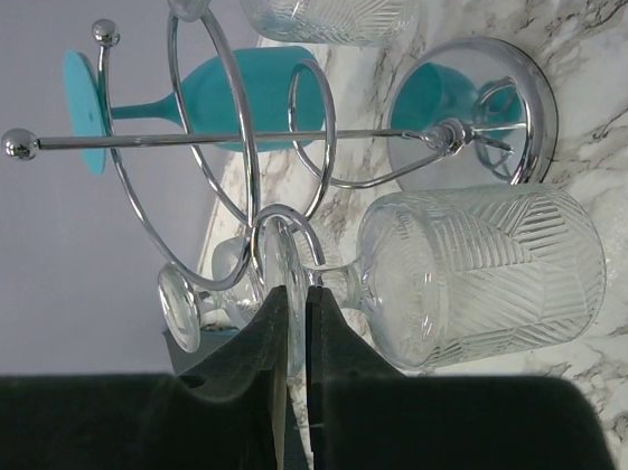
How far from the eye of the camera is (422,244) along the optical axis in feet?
0.497

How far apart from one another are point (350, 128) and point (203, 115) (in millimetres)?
202

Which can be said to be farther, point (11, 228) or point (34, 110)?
point (11, 228)

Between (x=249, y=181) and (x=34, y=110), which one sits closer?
(x=249, y=181)

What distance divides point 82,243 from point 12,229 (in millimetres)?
102

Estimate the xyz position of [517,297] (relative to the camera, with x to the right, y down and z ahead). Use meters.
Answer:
(0.071, 0.022, 0.150)

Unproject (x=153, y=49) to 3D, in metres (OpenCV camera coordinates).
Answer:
(-0.188, -0.218, 0.520)

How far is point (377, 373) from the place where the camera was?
0.252ft

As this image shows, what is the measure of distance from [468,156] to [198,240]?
1.987ft

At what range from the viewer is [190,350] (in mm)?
274

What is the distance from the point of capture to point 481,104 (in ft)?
1.053

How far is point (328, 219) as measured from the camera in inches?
20.62

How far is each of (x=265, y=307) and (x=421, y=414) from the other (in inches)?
3.69

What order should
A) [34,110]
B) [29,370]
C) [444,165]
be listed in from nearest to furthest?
1. [444,165]
2. [34,110]
3. [29,370]

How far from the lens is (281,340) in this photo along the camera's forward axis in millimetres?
100

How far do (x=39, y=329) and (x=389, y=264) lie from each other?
82.4 centimetres

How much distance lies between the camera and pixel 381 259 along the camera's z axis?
6.26 inches

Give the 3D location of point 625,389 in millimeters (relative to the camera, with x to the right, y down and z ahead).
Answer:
(216, 108, 295)

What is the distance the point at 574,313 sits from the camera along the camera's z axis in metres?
0.153

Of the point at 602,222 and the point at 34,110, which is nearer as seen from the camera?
the point at 602,222

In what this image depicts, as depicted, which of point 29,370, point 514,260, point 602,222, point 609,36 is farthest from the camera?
point 29,370

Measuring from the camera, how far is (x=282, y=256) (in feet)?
0.492

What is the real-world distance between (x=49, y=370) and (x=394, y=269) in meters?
0.969
